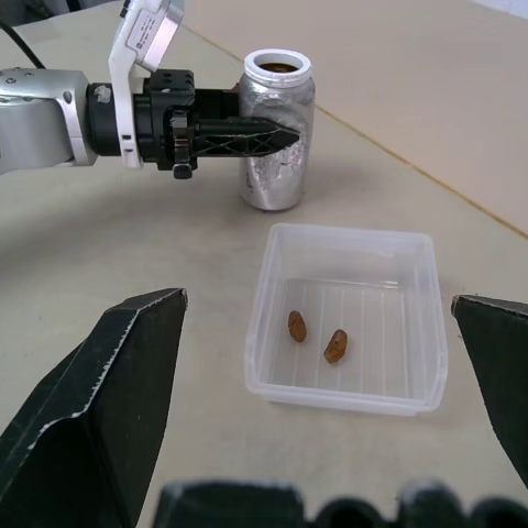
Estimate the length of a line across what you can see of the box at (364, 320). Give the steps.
Real span ≈ 10.7 cm
Edge pixels: (252, 312), (445, 327)
Span in pixels = sqrt((445 - 252)^2 + (327 - 312)^2) = 194 px
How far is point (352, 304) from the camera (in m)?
0.283
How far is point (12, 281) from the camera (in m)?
0.290
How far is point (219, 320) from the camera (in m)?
0.272
